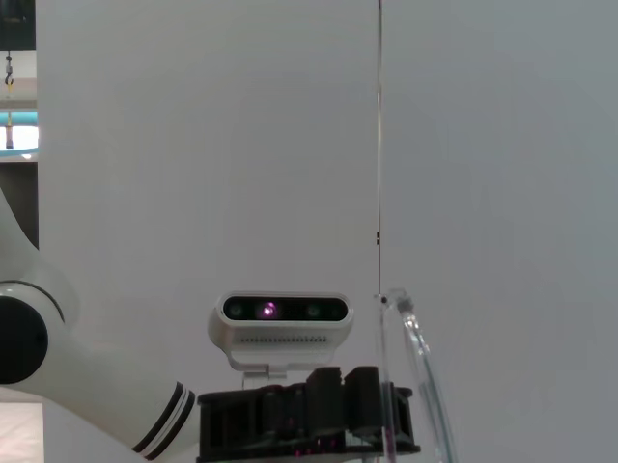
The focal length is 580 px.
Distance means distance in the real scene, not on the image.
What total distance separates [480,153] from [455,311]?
181 mm

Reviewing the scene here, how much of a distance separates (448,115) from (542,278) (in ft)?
0.699

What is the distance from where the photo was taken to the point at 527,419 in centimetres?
67.3

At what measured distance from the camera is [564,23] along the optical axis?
2.165ft

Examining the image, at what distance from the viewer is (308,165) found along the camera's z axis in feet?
2.199

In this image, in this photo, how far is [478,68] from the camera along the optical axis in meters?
0.663

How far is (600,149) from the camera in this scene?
26.04 inches

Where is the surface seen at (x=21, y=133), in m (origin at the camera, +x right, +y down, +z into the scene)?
(-1.601, -0.542, 3.219)

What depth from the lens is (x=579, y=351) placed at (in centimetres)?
66.6

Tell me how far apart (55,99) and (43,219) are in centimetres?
13.8

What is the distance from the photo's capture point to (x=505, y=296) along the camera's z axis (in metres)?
0.668

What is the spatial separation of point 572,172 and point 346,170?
25.3 centimetres

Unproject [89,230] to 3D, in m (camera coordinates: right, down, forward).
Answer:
(-0.260, -0.003, 0.676)

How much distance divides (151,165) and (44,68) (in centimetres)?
16.5

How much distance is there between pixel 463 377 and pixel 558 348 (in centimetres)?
11.2

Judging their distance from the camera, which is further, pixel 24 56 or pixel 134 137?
pixel 24 56

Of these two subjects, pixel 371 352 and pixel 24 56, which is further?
pixel 24 56

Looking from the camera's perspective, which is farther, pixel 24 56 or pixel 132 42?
pixel 24 56

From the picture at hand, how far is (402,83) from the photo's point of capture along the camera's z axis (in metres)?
0.666

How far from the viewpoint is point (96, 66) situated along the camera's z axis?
67.7 centimetres

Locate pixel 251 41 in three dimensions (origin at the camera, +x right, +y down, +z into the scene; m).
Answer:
(-0.073, -0.218, 0.670)
